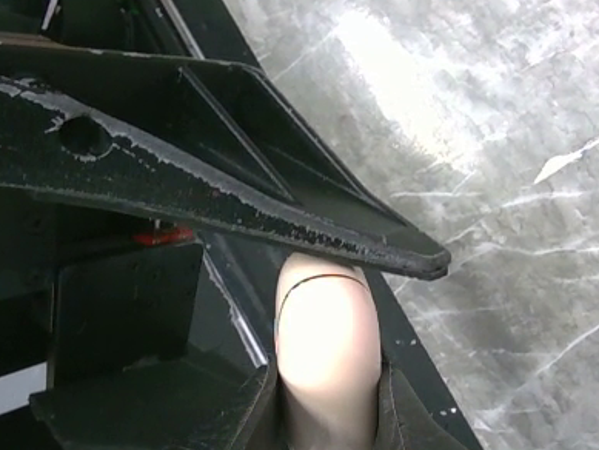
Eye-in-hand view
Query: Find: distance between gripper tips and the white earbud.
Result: Something like 27 mm.
